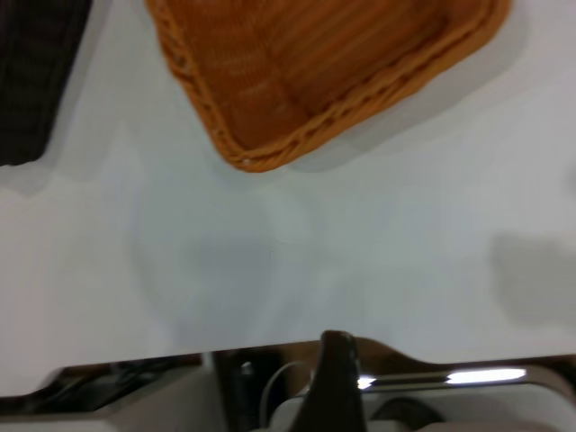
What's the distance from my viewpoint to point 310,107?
42.5 centimeters
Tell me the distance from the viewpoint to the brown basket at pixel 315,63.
42.3 centimeters
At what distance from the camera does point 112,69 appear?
50.7 centimeters
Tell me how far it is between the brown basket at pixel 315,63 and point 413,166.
11.0 centimeters
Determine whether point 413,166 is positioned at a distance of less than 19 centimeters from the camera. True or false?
False
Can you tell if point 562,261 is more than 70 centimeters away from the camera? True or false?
False
